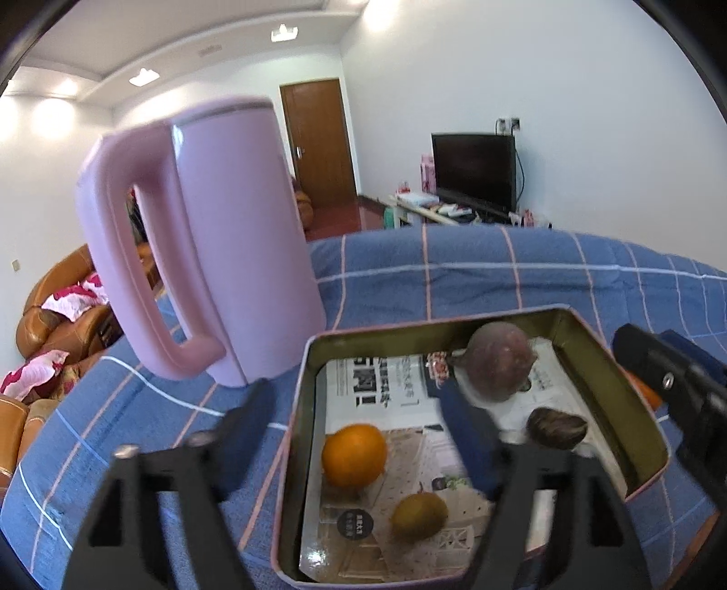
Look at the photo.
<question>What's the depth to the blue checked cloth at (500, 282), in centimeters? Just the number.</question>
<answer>23.9</answer>
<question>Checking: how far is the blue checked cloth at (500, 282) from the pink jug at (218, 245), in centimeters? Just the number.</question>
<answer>24.0</answer>
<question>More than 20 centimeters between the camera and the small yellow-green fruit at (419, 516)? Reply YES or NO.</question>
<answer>NO.</answer>
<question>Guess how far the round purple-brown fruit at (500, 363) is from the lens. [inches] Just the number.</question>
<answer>5.8</answer>
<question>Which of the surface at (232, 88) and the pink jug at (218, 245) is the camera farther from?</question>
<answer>surface at (232, 88)</answer>
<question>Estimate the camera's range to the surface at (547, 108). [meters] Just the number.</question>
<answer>0.853</answer>
